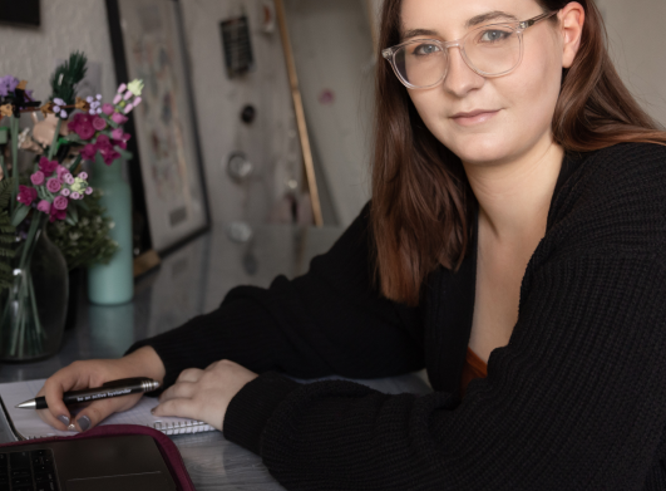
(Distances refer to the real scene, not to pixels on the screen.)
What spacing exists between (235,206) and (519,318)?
2.39 m

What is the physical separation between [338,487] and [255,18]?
2.77 metres

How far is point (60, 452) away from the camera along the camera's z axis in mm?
776

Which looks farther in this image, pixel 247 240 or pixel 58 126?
pixel 247 240

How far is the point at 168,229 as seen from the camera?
207 centimetres

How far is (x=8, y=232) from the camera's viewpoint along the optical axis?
105cm

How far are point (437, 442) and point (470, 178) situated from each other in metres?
0.46

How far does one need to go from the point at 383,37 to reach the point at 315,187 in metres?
2.17

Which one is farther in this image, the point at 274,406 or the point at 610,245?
the point at 274,406

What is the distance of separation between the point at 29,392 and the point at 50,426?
12 centimetres

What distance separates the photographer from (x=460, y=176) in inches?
47.7

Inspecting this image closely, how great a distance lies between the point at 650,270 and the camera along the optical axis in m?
0.73

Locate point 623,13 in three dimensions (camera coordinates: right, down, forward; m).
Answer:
(1.23, -0.98, 3.24)

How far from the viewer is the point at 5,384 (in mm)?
1038

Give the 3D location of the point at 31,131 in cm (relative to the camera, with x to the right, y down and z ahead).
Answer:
(-51, -19, 124)

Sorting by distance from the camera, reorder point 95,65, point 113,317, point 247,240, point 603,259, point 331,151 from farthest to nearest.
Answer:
point 331,151, point 247,240, point 95,65, point 113,317, point 603,259

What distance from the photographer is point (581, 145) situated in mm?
963

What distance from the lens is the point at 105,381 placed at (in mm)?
1021

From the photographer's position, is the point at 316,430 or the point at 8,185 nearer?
the point at 316,430

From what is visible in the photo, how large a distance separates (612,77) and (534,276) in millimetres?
369

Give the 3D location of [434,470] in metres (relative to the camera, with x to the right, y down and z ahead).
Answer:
(0.10, 0.22, 0.74)

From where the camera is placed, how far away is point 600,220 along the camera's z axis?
2.55ft

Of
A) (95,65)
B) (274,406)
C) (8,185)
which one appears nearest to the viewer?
(274,406)
